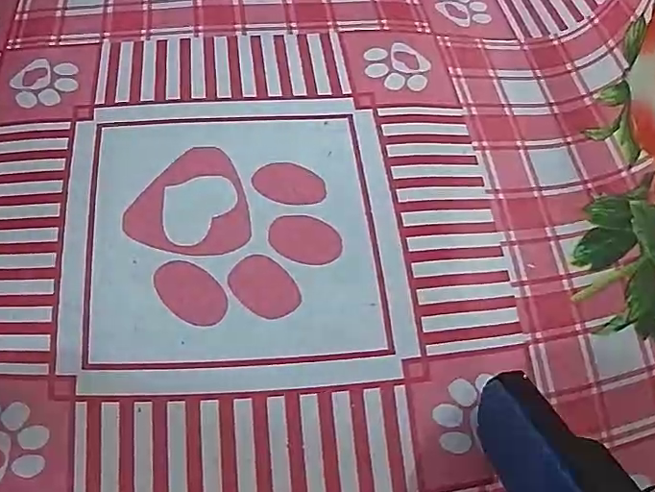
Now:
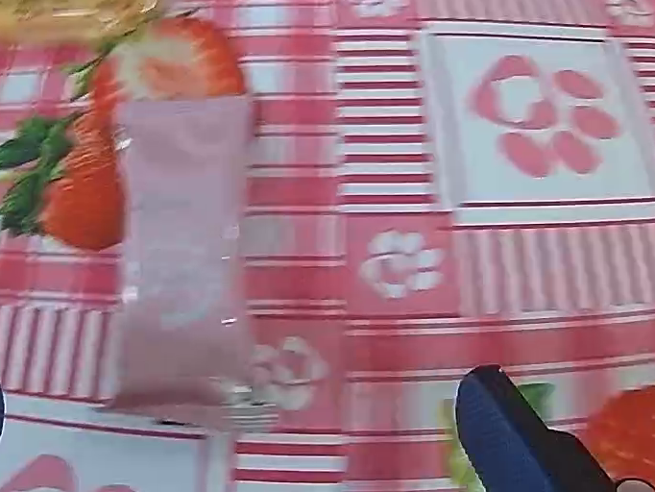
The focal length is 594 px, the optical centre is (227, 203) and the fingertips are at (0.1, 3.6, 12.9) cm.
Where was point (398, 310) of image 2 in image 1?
out of view
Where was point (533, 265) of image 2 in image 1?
[177, 452]
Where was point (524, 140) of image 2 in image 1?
[192, 272]
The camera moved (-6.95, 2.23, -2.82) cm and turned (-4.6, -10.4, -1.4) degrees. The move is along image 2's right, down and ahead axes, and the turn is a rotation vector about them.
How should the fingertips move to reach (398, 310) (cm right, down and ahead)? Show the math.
In image 1: out of view, so can't triangulate
Depth by eye ≈ 13.7 cm
Right of the camera ≈ 4.1 cm
Down from the camera ≈ 2.6 cm
From the fingertips = (right, down, depth) - fingertips = (4.1, 2.6, 13.7) - (0.1, 3.6, 12.9) = (4.0, -1.0, 0.8) cm
Is that point where the fingertips would close? maybe
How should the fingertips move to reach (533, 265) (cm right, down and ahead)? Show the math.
In image 1: (177, 452)
Lens distortion: too large to triangulate
Depth by eye ≈ 13.6 cm
Right of the camera ≈ 7.8 cm
Down from the camera ≈ 1.6 cm
From the fingertips = (right, down, depth) - fingertips = (7.8, 1.6, 13.6) - (0.1, 3.6, 12.9) = (7.7, -2.0, 0.7) cm
Is that point where the fingertips would close? no
